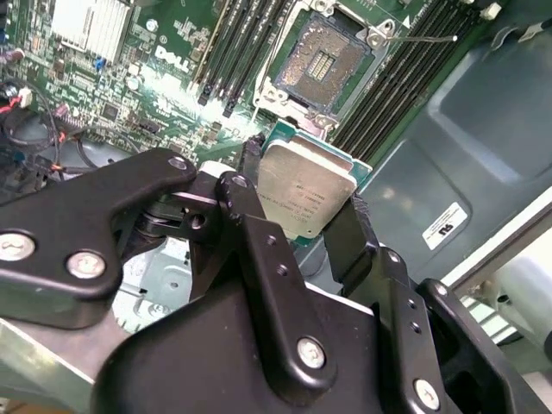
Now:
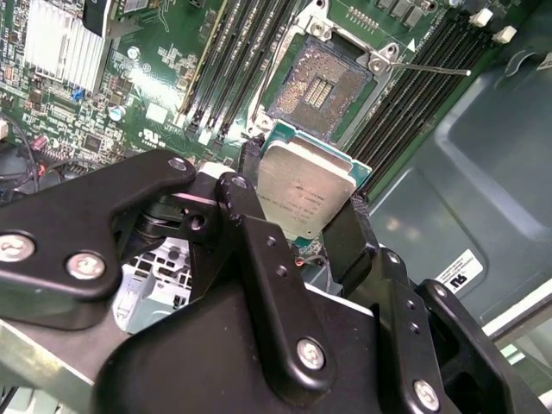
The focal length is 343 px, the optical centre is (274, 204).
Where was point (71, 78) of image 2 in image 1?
[93, 48]
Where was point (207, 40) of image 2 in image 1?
[220, 13]
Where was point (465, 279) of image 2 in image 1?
[451, 227]
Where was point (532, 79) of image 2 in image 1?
[515, 52]
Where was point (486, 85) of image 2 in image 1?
[475, 60]
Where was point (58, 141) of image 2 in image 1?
[78, 110]
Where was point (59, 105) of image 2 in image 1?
[81, 75]
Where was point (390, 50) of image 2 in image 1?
[386, 26]
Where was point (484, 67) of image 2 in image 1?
[473, 43]
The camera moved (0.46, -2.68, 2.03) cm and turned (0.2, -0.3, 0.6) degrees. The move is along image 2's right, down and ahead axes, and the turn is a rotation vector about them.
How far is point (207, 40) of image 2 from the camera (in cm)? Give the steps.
Match in image 1: (220, 13)
Lens distortion: small
Without the rotation = (220, 13) rotated by (-0.2, 0.3, -0.6) degrees = (220, 15)
Parallax in y = 15 - 40 = -25 px
Pixels from centre = 15 - 204 = -189 px
Depth = (focal length * move down - pixels from centre * move ahead) / parallax = (343 * (-2.68) - (-189) * 2.03) / (-25) = (-919.24 - (-383.67)) / (-25) = -535.57 / (-25) = 21.4 cm
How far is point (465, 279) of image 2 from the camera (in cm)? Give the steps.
Match in image 1: (451, 227)
Lens distortion: small
Without the rotation = (451, 227) rotated by (-0.2, 0.3, -0.6) degrees = (454, 226)
Parallax in y = 226 - 279 = -53 px
Pixels from centre = 226 - 204 = 22 px
Depth = (focal length * move down - pixels from centre * move ahead) / parallax = (343 * (-2.68) - 22 * 2.03) / (-53) = (-919.24 - 44.66) / (-53) = -963.9 / (-53) = 18.2 cm
